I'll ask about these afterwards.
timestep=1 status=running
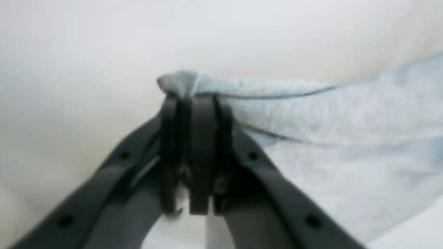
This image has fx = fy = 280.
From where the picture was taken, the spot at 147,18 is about 46.0 centimetres away.
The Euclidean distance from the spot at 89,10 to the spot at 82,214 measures 45.1 centimetres.
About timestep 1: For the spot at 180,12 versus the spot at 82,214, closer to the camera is the spot at 82,214.
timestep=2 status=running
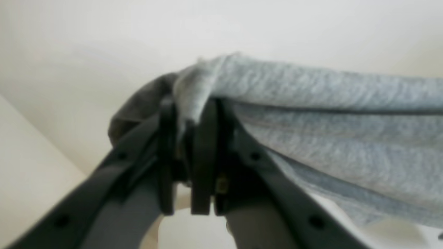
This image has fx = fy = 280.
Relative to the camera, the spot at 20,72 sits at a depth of 53.1 centimetres.
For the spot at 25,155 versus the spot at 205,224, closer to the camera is the spot at 25,155.
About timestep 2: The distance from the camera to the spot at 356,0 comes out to 46.5 centimetres.
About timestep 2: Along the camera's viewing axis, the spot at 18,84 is 54.7 centimetres out.
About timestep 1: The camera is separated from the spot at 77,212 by 6.2 centimetres.
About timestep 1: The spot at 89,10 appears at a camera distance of 42.6 centimetres.
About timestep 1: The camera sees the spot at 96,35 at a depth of 45.5 centimetres.
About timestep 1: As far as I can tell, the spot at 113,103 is 55.7 centimetres from the camera.
